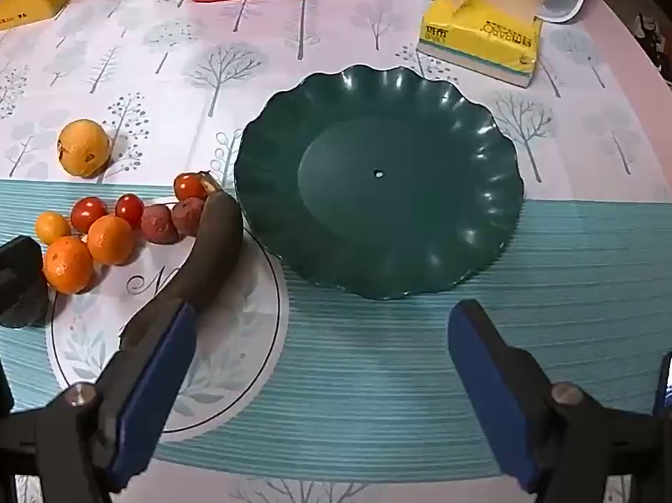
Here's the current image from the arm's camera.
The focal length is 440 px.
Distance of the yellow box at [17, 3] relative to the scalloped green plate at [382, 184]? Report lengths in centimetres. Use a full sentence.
The 3D distance between the scalloped green plate at [382, 184] and the yellow box at [17, 3] comes to 65.8 cm.

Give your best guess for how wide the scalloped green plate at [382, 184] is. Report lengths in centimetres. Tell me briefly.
The scalloped green plate at [382, 184] is roughly 23.0 cm across.

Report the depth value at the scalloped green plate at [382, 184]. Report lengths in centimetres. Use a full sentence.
From the lens, the scalloped green plate at [382, 184] is about 35.5 cm away.

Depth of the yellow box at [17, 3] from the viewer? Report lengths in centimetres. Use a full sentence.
Seen from the camera, the yellow box at [17, 3] lies at a depth of 54.3 cm.

